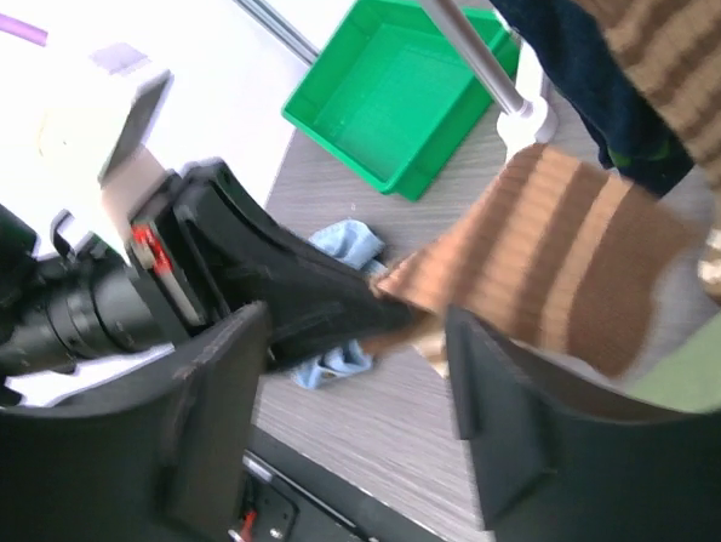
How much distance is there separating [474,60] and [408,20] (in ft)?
1.142

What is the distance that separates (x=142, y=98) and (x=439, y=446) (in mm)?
403

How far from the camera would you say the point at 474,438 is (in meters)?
0.119

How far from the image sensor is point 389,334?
0.247 metres

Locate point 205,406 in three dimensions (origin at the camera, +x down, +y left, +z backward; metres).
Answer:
(0.027, 0.030, -0.094)

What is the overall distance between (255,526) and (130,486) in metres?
0.587

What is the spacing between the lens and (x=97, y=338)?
0.221 m

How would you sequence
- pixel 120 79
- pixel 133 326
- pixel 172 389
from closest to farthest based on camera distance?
1. pixel 172 389
2. pixel 120 79
3. pixel 133 326

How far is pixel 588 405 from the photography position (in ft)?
0.236

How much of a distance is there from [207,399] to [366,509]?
46.3cm

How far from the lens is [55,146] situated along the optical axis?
0.568 ft

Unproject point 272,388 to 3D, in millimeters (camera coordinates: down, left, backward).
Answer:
(163, 123, -664)

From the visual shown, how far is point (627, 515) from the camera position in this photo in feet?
0.184

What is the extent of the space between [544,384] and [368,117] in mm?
706

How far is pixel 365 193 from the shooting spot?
26.71 inches

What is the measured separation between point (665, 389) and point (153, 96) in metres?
0.339

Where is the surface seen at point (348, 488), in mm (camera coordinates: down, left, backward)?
(238, 13, -522)

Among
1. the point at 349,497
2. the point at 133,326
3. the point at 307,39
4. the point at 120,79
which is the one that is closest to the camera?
the point at 120,79

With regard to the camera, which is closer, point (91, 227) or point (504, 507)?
point (504, 507)

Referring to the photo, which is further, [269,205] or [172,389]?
[269,205]

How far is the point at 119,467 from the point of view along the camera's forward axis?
0.062 metres

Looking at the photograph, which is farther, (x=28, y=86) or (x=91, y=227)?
(x=28, y=86)

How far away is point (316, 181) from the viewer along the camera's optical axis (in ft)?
2.547
